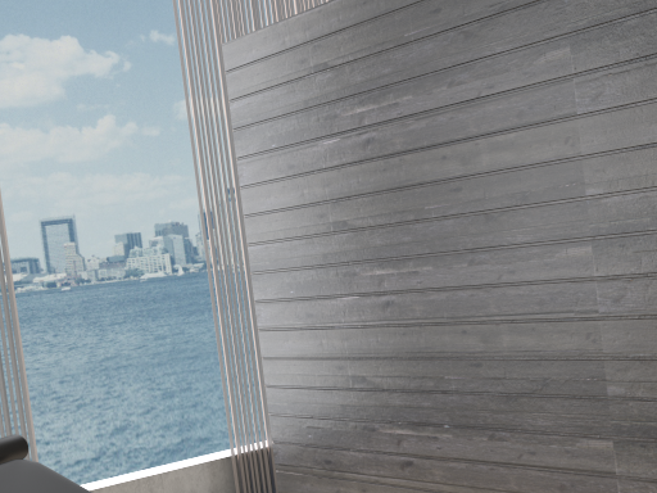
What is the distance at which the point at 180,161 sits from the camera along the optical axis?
34112 mm

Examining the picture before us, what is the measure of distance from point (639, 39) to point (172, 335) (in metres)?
31.3

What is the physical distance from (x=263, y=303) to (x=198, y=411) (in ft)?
96.9

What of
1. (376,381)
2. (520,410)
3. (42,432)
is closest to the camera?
(520,410)

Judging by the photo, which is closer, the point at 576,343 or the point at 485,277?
the point at 576,343

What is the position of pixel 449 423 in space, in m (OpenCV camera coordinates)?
(0.44, 0.64, 4.11)

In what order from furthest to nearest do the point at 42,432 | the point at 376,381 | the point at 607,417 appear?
the point at 42,432
the point at 376,381
the point at 607,417

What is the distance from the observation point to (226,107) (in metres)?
5.64

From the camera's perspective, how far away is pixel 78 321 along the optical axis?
33.7m

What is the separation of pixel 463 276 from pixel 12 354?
81.2 inches

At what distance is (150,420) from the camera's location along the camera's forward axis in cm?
3388

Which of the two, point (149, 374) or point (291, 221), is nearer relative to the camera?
point (291, 221)

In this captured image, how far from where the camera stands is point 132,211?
1336 inches

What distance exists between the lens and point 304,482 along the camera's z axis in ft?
16.1

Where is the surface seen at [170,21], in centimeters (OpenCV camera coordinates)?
(-454, -651, 3415)

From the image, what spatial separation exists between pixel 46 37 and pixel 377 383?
3115 centimetres

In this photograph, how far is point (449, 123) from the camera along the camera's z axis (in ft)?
13.0

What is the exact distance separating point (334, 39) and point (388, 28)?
1.07 feet

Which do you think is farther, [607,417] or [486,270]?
[486,270]

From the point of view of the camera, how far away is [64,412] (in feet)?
110

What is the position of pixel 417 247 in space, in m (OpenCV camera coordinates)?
(0.33, 0.00, 4.16)

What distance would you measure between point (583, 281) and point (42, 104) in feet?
104

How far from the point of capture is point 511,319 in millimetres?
3800
